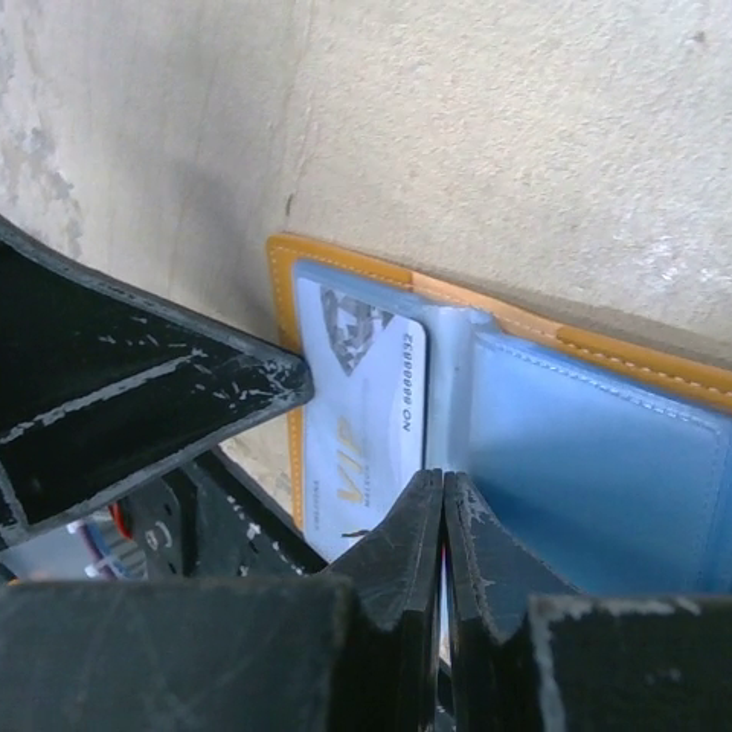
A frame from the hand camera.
If the gripper were to line up with the card holder at (627, 479), would it shift left or right?
Easy: right.
